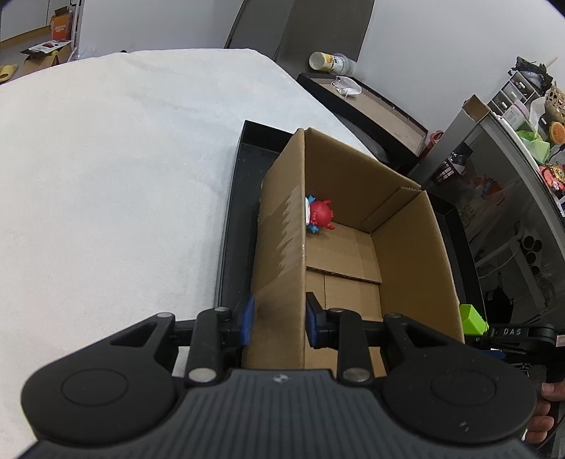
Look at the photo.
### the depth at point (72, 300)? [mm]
156 millimetres

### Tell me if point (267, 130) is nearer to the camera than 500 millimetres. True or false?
true

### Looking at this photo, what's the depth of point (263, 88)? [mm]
452 millimetres

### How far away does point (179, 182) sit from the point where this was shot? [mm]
261 millimetres

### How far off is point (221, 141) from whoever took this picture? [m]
0.322 metres

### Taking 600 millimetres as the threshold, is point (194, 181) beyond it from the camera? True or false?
false

